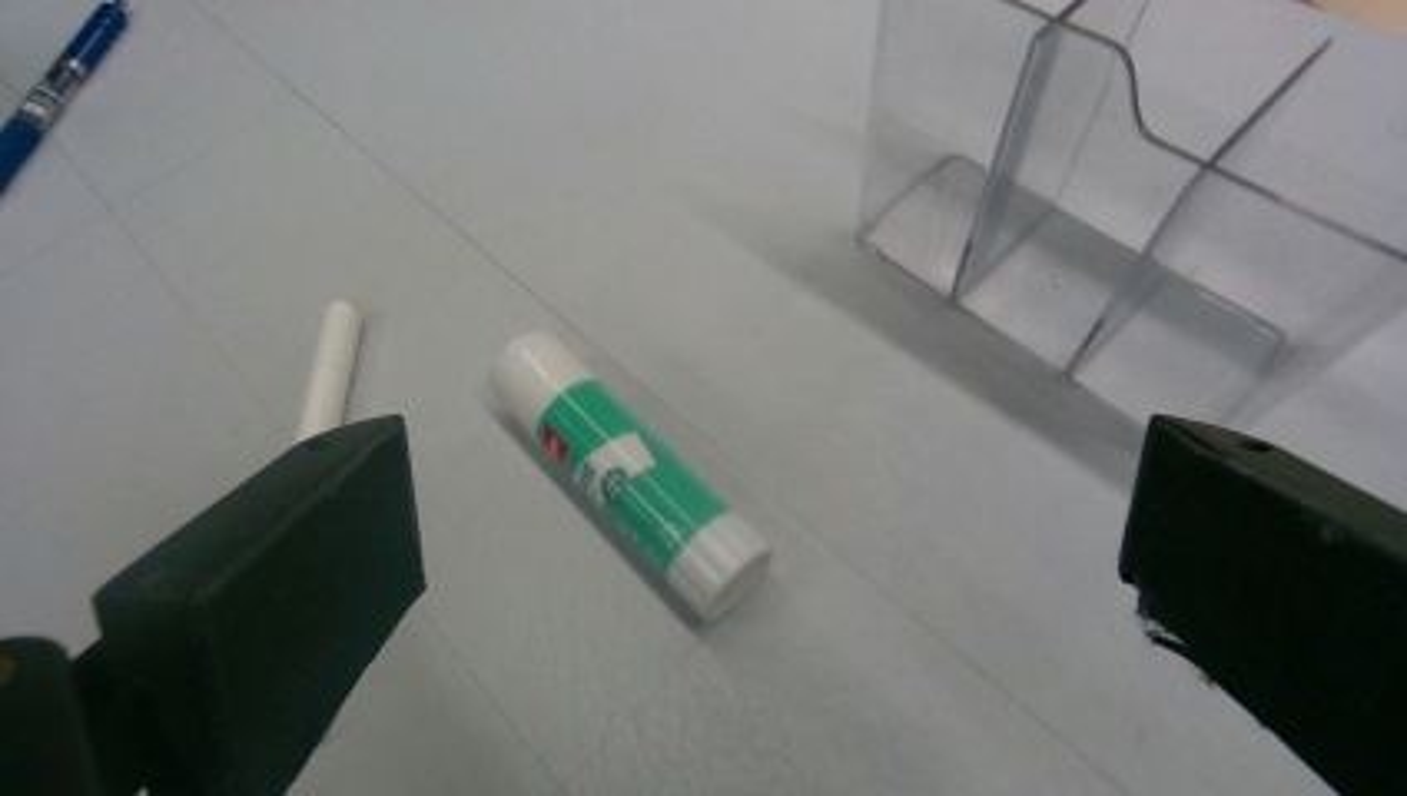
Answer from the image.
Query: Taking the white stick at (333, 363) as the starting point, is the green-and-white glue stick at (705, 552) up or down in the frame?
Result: down
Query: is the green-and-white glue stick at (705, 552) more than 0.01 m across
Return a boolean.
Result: true
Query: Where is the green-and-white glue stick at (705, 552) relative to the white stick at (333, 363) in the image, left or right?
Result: right
